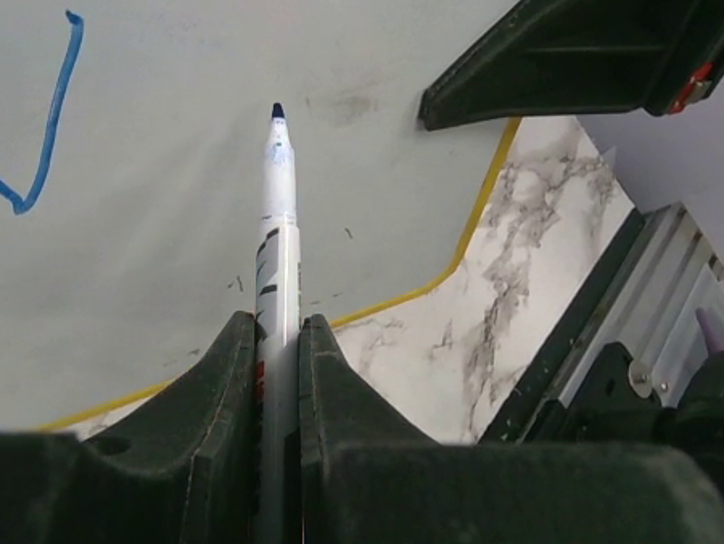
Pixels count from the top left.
What's the depth to pixel 570,403? No need to be exact. Answer: ~471 mm.
Compared with pixel 457,403, is pixel 246,243 farther from the camera? True or false? Answer: False.
how about pixel 639,148, is it farther than 1000 mm from the camera
True or false? Answer: False.
What distance separates pixel 457,403 from pixel 266,65? No need to be exact. Answer: ~293 mm.
Distance of pixel 60,216 from camera < 100 mm? True or false? Answer: False.
For this image, determine the depth of pixel 266,65. No need to be exact. Answer: ~161 mm.
Pixel 251,78 is how far from the camera? No need to be exact. Answer: ~162 mm.
